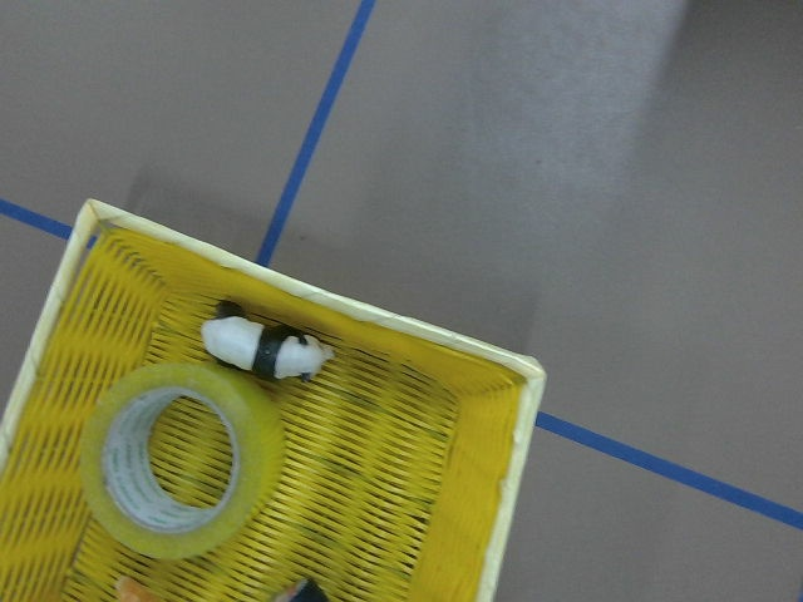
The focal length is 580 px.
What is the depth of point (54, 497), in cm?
32.9
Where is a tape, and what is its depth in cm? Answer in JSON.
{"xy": [159, 527], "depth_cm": 32.5}
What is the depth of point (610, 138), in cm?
37.9
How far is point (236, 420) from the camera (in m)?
0.320
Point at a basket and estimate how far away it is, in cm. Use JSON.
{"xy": [392, 504], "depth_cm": 36.2}
